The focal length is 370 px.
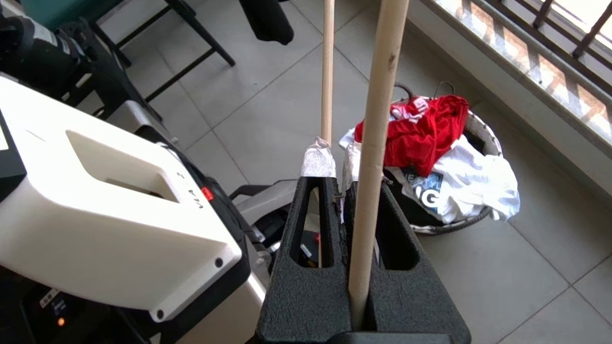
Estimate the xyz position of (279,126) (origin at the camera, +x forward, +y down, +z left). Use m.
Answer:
(1.457, -0.179, 0.101)

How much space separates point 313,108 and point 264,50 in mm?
368

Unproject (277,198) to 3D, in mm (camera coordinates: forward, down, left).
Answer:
(1111, 76, 85)

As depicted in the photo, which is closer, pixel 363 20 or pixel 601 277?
pixel 601 277

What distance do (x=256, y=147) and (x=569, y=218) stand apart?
3.492 feet

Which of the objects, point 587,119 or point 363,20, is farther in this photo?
point 363,20

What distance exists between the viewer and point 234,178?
1.444m

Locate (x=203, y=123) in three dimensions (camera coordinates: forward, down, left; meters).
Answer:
(1.557, -0.203, 0.425)

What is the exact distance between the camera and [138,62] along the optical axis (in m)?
1.741

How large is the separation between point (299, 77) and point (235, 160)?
16.46 inches

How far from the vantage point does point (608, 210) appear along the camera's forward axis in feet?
3.526

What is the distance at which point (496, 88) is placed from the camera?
1.149 m

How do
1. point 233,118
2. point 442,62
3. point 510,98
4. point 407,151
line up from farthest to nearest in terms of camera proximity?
point 233,118, point 442,62, point 510,98, point 407,151

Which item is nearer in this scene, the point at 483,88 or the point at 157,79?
the point at 483,88

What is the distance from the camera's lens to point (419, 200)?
900 mm

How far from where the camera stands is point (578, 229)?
3.563 ft

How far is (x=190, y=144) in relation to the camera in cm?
154.4

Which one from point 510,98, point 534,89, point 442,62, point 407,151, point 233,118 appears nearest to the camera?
point 407,151

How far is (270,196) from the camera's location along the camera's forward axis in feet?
3.682

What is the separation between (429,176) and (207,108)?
1012 millimetres

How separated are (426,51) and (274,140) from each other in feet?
2.158

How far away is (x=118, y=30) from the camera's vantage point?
1615mm

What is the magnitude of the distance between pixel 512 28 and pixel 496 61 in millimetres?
91
